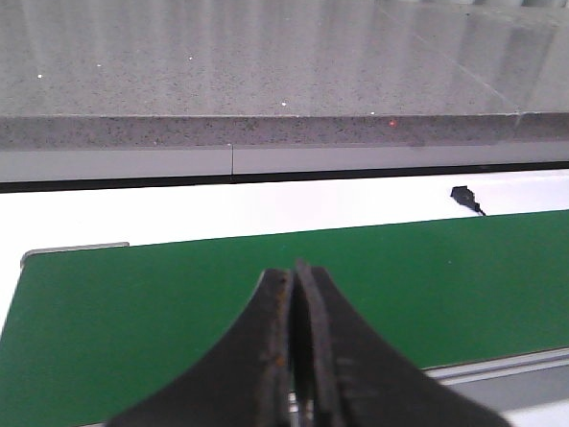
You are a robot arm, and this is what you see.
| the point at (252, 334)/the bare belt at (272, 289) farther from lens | the bare belt at (272, 289) |
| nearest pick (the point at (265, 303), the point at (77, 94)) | the point at (265, 303) |
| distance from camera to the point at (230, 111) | 55 centimeters |
